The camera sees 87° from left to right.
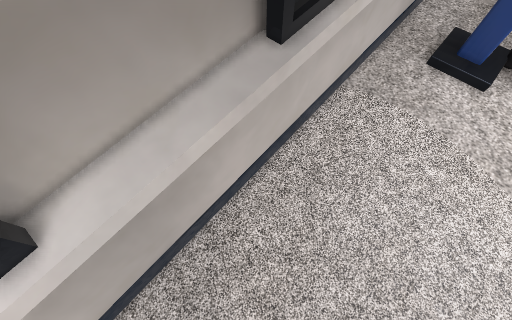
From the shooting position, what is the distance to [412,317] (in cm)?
130.7

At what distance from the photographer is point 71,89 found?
20.28 inches

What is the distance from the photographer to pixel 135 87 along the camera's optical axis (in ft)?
2.049

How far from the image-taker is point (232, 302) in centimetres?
135.3

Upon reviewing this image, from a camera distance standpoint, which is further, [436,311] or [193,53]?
[436,311]

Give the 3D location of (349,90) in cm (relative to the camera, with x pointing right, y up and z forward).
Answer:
(68.0, 50.6, 197.1)

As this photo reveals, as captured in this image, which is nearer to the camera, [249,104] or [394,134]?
[249,104]

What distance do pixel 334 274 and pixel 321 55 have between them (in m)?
1.129

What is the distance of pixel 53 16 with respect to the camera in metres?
0.426

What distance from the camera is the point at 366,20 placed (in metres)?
1.599

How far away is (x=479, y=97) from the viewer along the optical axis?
1.917m

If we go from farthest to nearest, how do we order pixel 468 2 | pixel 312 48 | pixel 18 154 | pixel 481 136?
1. pixel 468 2
2. pixel 481 136
3. pixel 312 48
4. pixel 18 154

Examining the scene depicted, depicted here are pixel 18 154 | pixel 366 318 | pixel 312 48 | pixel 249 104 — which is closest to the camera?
pixel 18 154

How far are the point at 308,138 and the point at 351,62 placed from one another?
24.97 inches

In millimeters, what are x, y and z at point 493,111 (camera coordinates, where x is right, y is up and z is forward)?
(1629, 333, 1858)

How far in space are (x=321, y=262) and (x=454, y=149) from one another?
114.2 cm

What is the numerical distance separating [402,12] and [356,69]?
63.8 cm

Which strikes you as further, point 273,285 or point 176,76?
point 273,285

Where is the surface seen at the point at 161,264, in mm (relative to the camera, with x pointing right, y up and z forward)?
(-482, -533, 1383)

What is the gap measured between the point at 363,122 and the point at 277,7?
129.6 cm

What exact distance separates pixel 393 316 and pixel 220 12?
149.6 cm

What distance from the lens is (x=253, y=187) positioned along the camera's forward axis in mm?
1636

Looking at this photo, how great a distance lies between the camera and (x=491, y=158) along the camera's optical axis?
66.64 inches
